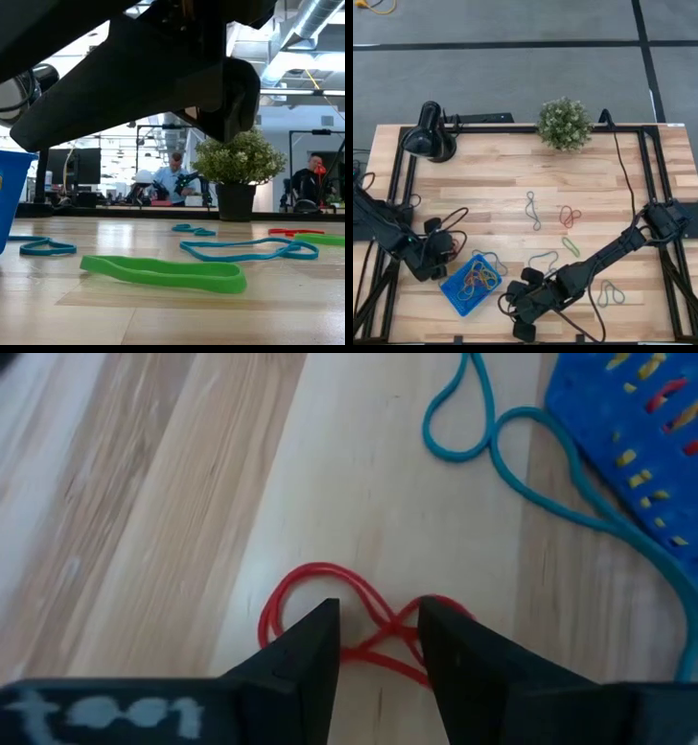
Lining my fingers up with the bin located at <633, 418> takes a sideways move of 6.4 cm right.
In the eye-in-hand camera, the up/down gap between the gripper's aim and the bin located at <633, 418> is 5.7 cm up.
